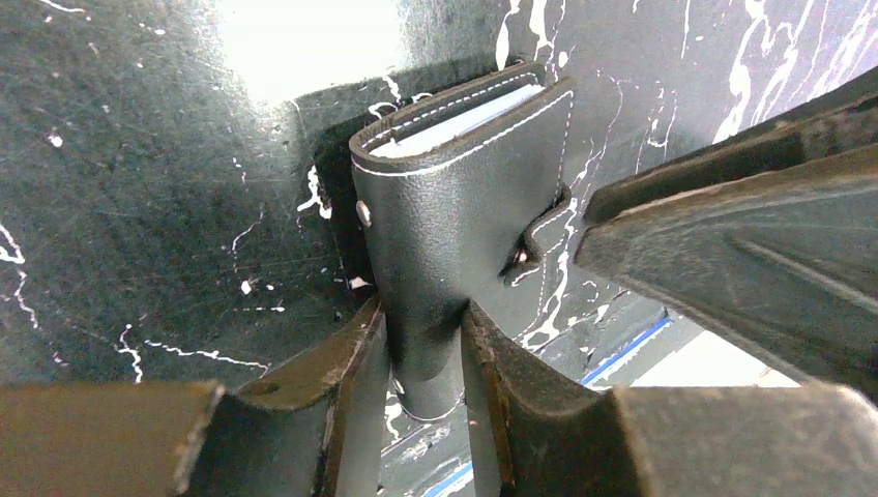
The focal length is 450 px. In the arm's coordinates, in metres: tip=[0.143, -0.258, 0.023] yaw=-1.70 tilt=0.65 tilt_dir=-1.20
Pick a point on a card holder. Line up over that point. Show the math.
Card holder: pixel (452, 204)
Going straight down, the gripper lands at: (406, 288)
Gap right in the picture ~ -0.005 m, ignoring height (the point only appears right of the landing spot because of the viewpoint)
Gap up in the picture ~ 0.048 m
Picture right, in the arm's axes = (cos(yaw), sin(yaw)) = (cos(-1.70), sin(-1.70)) = (-0.129, -0.992)
Picture up, in the arm's axes = (-sin(yaw), cos(yaw)) = (0.992, -0.129)
Move = gap right * picture right + gap up * picture up = -0.005 * (-0.129, -0.992) + 0.048 * (0.992, -0.129) = (0.048, -0.001) m
Goal = tip + move = (0.143, -0.258) + (0.048, -0.001) = (0.191, -0.259) m
Distance to move = sqrt(0.048**2 + (-0.001)**2) = 0.048 m
Lined up before the move (within 0.02 m)? 0.048 >= 0.02, so no
